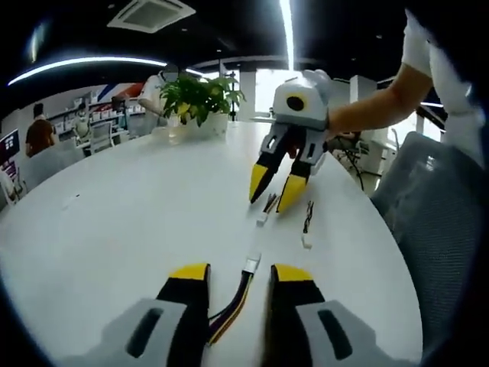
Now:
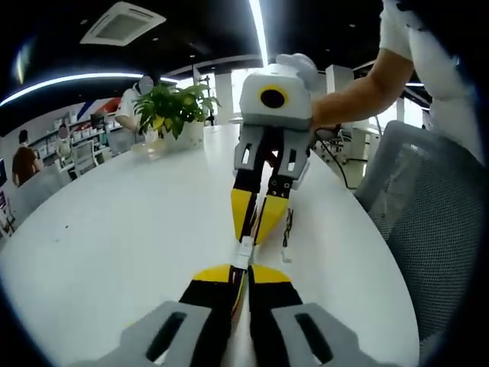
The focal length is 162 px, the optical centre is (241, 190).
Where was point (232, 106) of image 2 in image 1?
[254, 104]
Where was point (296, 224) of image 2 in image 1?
[315, 215]
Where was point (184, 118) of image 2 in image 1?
[209, 107]
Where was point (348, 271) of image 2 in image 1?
[362, 265]
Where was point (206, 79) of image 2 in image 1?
[232, 75]
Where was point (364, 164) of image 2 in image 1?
[378, 178]
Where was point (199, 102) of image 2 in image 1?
[225, 93]
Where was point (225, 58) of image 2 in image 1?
[252, 57]
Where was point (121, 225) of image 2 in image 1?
[137, 198]
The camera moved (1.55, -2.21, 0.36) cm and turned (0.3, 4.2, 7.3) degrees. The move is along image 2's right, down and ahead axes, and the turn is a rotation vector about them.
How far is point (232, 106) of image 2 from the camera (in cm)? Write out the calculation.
Same point in image 1: (254, 104)
Lens distortion: too large to triangulate
Estimated depth ≈ 503.9 cm
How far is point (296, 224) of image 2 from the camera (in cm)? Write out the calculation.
Same point in image 1: (315, 215)
Lens distortion: too large to triangulate
Estimated depth ≈ 20.7 cm
